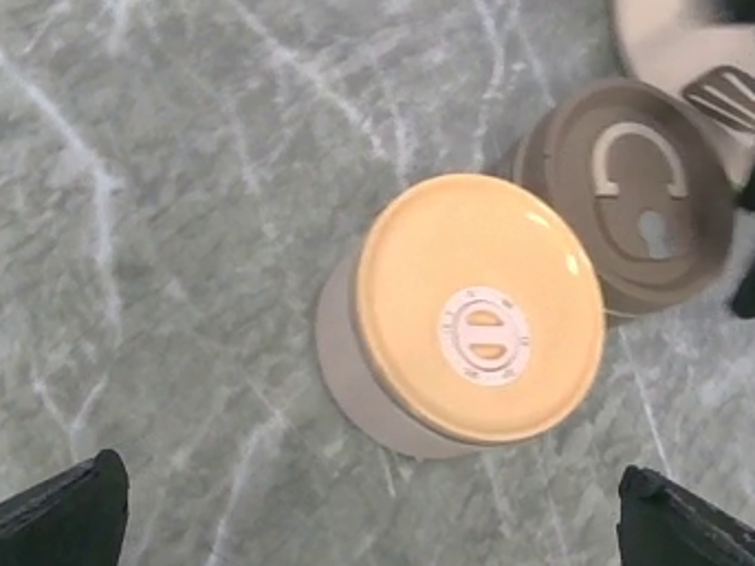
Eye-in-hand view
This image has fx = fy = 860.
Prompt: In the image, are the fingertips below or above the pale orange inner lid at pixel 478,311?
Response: below

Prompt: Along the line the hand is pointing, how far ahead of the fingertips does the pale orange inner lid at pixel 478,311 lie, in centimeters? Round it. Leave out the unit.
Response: 17

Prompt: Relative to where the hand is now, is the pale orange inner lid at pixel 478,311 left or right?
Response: right

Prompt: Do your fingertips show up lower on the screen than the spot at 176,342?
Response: yes

